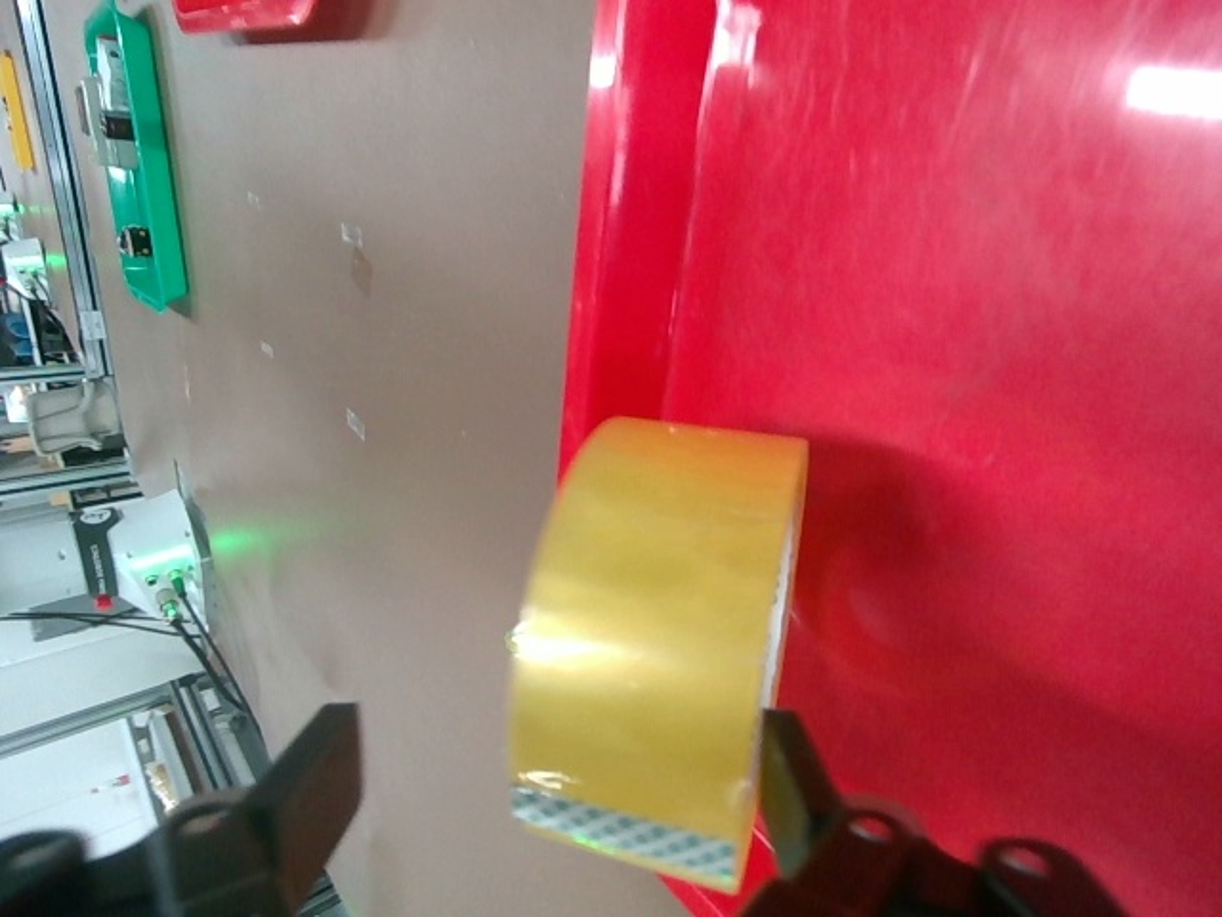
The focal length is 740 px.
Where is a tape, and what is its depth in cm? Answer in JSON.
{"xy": [659, 633], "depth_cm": 15.9}
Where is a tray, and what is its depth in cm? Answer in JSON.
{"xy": [953, 289], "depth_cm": 18.3}
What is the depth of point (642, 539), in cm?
16.8
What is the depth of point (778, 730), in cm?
13.8
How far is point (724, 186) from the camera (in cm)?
23.3
